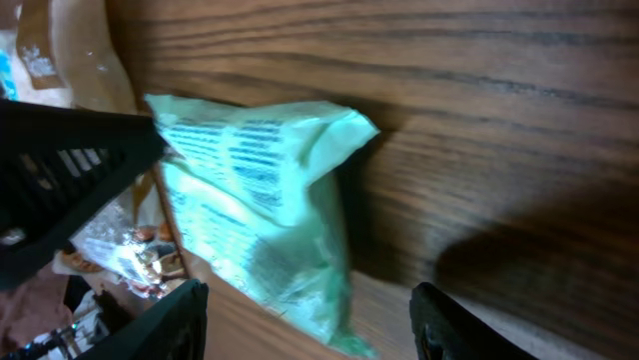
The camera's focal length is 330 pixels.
Side offset from my fingertips to the pale green packet located at (254,196)?
Left: 1.9 centimeters
Camera frame question: should the TCP go up or down to point at the pale green packet located at (254,196)?
Options: down | up
up
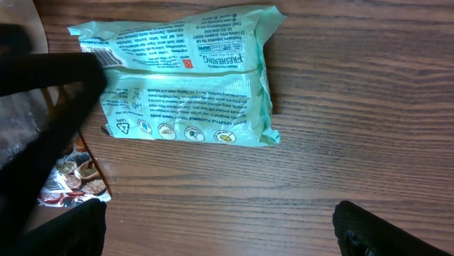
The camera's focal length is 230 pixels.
Side offset from my fingertips to the barcode located at (109,60)?
Options: left: 6.8 centimeters | right: 6.8 centimeters
left: 6.8 centimeters
Camera frame question: should the TCP go up or down to point at the teal packet located at (186,93)?
Options: down | up
up
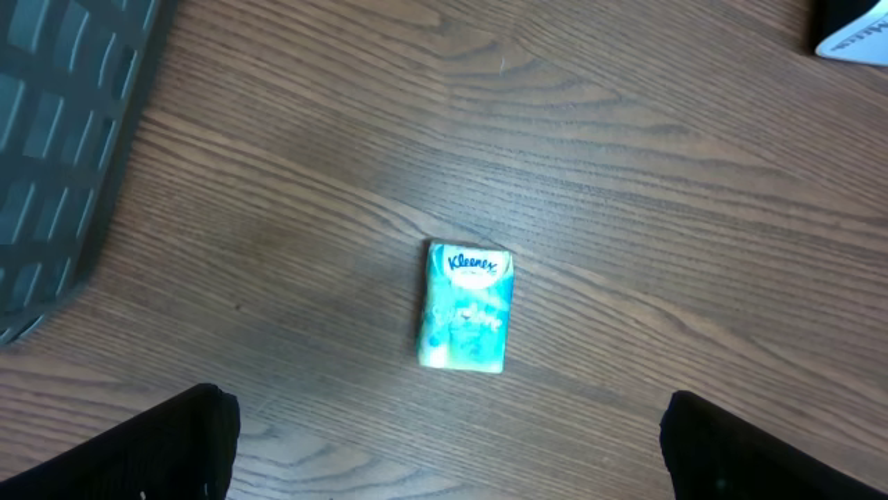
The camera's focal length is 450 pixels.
Side offset from my fingertips to the pale green packet located at (469,272)?
Right: 1.4 centimeters
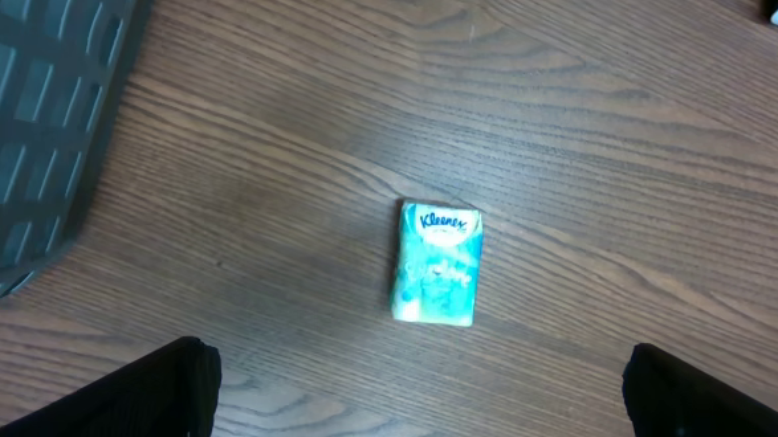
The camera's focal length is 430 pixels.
Side offset from my fingertips to the pale green packet located at (435,288)?
Right: 1.1 centimeters
